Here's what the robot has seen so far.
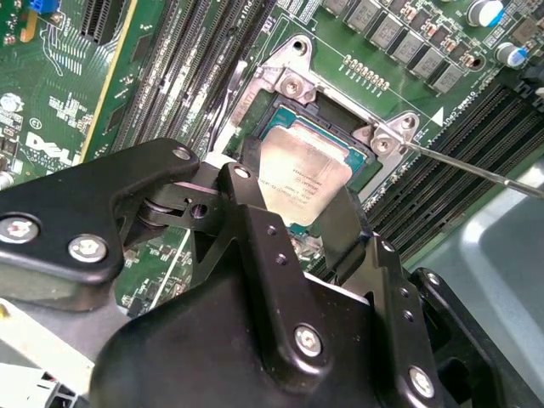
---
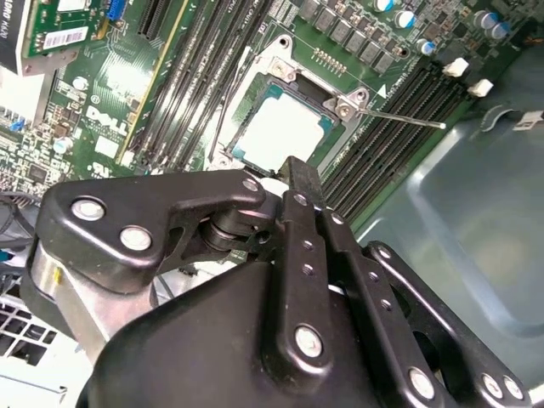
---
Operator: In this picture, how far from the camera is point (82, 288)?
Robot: 65 mm
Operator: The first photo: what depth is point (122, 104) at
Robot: 130 mm
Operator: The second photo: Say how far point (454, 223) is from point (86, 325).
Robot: 181 mm
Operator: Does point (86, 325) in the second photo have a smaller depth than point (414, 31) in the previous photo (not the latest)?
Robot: Yes
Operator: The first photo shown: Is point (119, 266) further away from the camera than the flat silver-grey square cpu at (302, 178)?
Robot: No
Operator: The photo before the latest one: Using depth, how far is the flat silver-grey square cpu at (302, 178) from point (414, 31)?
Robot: 71 mm
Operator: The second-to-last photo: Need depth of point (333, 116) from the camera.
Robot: 143 mm
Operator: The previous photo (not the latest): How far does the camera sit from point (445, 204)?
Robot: 164 mm
